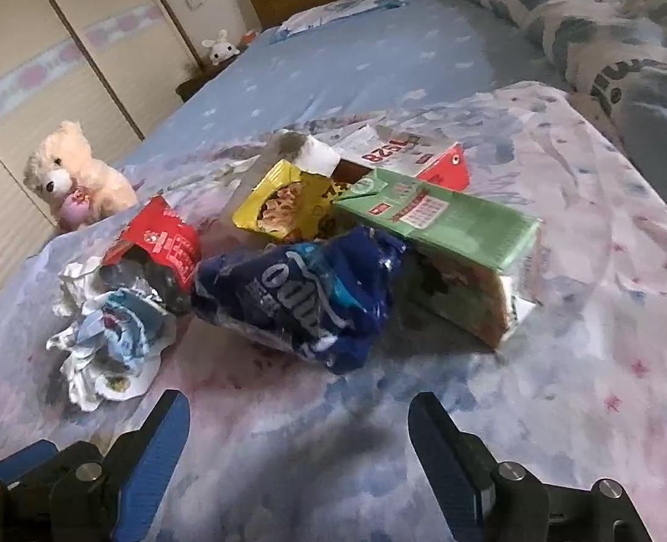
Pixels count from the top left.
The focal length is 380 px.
Tell me the distance from the viewpoint to the surface at (57, 374).
A. 42.0 cm
B. 24.0 cm
B. 24.0 cm

how far away is the surface at (336, 485) from the camera in this shot
A. 38.8 cm
B. 21.7 cm
C. 12.2 cm
C. 12.2 cm

Estimate the real-world distance between the surface at (421, 269) and the surface at (530, 210).
A. 18.7 cm
B. 8.7 cm
C. 12.8 cm
B. 8.7 cm

